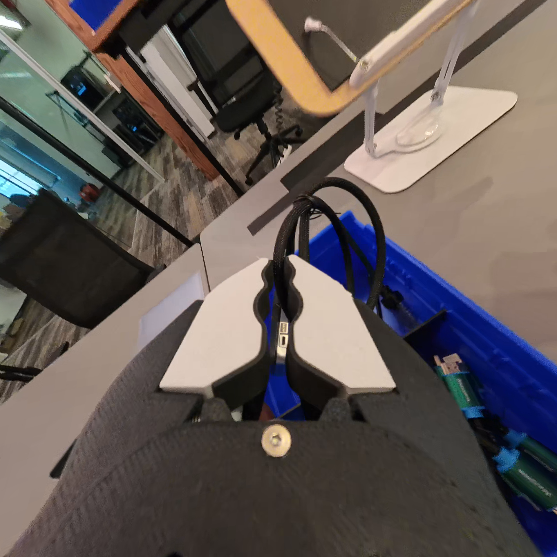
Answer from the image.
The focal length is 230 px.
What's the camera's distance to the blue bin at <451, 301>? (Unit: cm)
Looking through the camera, the blue bin at <451, 301> is about 18.7 cm away.

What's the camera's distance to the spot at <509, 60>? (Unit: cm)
Looking through the camera, the spot at <509, 60> is about 39.3 cm away.

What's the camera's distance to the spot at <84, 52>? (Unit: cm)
Looking through the camera, the spot at <84, 52> is about 427.0 cm away.

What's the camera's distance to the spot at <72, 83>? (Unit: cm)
Looking through the camera, the spot at <72, 83> is about 447.8 cm away.

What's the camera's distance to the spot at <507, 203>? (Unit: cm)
Looking through the camera, the spot at <507, 203> is about 28.7 cm away.

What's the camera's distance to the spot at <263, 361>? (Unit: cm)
Looking through the camera, the spot at <263, 361> is about 7.2 cm away.

